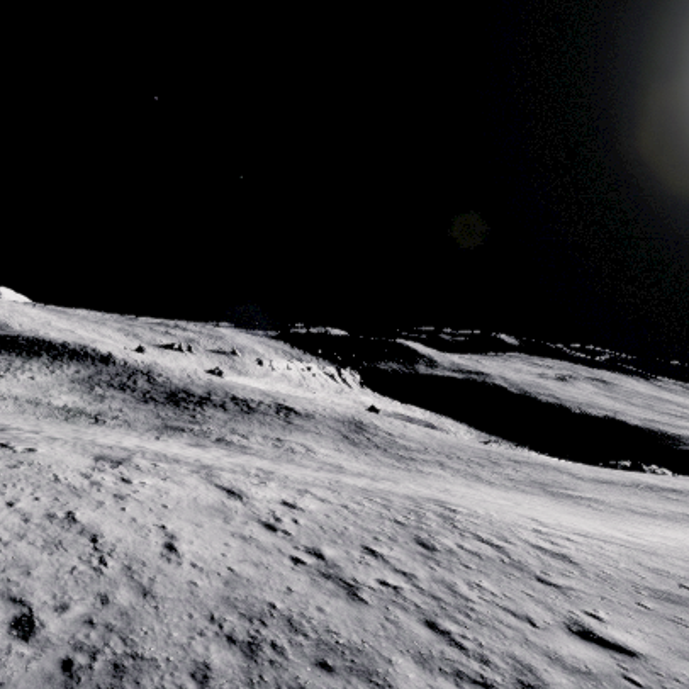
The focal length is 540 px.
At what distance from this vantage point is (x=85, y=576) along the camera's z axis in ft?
38.5

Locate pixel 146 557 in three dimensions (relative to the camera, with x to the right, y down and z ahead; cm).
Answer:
(-431, 460, 1299)

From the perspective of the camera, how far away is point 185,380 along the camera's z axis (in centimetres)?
7949

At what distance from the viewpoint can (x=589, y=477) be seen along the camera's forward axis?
5387 centimetres

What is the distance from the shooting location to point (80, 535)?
44.7ft

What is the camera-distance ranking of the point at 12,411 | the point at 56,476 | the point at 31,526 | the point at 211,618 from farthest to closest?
1. the point at 12,411
2. the point at 56,476
3. the point at 31,526
4. the point at 211,618

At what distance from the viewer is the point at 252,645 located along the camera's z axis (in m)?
10.3

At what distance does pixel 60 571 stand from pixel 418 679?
7197 millimetres

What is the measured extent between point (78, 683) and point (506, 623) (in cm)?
829

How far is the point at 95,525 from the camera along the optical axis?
14.4 meters

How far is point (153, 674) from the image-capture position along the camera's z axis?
30.4 ft

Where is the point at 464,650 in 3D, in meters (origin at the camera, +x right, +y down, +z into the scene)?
(2.33, 5.76, 11.13)

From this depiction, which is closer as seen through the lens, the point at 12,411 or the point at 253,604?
the point at 253,604

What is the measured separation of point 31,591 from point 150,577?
2.09 meters

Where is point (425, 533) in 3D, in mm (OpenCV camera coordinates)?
(2629, 5916, 18122)

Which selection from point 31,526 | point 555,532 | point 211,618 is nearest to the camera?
point 211,618

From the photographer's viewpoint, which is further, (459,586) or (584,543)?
(584,543)

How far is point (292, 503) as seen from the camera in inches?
759

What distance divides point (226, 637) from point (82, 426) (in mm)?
40762

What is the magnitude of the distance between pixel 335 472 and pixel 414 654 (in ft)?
92.1

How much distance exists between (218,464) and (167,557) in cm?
1340

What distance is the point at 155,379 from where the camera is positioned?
7729 cm

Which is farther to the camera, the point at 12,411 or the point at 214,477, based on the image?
the point at 12,411
